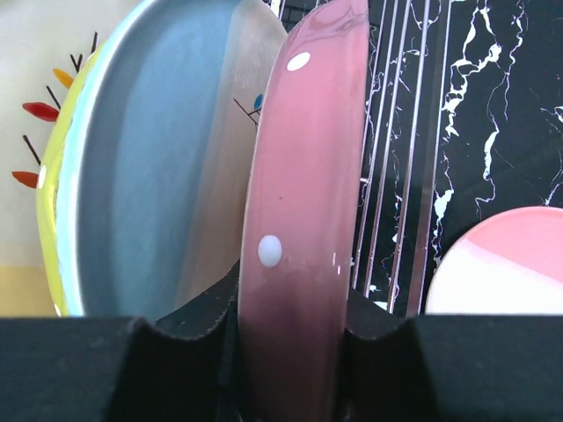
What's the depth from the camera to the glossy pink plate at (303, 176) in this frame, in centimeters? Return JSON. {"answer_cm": 7.9}
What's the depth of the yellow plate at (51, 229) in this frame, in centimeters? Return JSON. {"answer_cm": 10.4}
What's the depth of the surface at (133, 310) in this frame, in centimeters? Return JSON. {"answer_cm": 11.7}
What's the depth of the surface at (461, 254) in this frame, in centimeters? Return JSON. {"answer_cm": 28.4}
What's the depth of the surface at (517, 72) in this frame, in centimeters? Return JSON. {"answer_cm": 32.6}
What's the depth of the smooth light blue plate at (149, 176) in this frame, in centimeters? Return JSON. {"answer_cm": 12.0}
